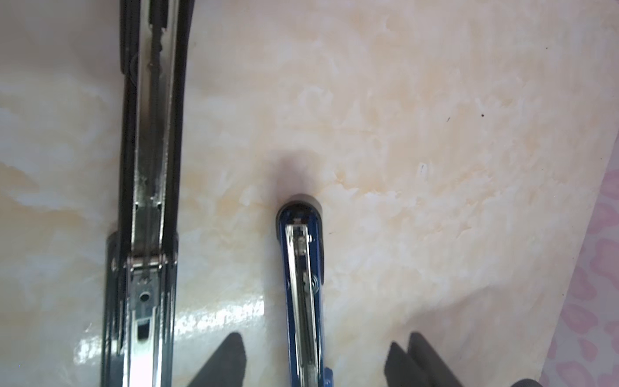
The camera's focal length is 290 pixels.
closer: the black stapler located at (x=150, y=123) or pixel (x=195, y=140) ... The black stapler located at (x=150, y=123)
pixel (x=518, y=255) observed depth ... 0.389 metres
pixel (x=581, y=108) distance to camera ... 0.373 metres
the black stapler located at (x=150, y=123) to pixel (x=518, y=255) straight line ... 0.451 metres
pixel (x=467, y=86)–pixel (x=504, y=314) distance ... 0.328 metres
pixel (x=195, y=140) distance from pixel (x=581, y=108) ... 0.484 metres
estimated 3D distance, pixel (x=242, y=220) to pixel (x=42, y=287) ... 0.098 metres
